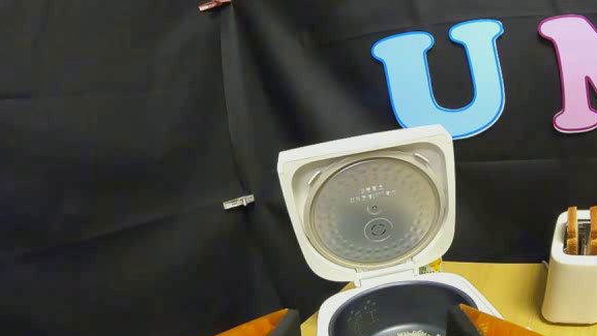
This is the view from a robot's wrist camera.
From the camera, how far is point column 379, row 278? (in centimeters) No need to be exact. 50cm
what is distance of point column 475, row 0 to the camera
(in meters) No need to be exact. 0.61m
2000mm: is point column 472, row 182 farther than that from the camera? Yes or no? no
